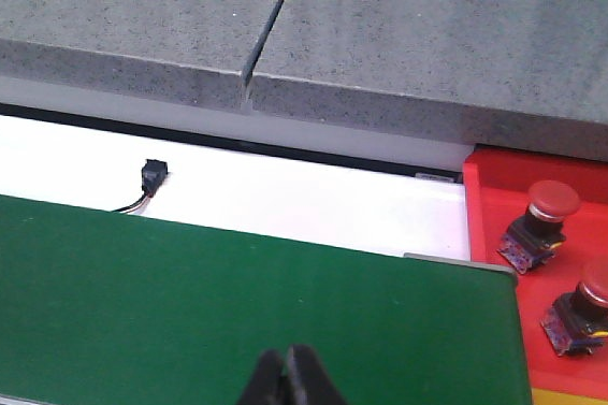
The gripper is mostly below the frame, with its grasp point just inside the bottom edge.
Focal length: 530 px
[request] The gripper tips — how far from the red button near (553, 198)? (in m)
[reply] 0.361 m
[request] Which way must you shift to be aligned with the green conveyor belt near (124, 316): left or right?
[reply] left
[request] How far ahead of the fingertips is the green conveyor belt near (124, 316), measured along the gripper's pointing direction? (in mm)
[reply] 194 mm
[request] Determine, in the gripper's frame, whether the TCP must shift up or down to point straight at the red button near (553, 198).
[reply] down
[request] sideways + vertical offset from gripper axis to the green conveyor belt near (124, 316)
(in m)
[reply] 0.102 m to the left and 0.086 m down
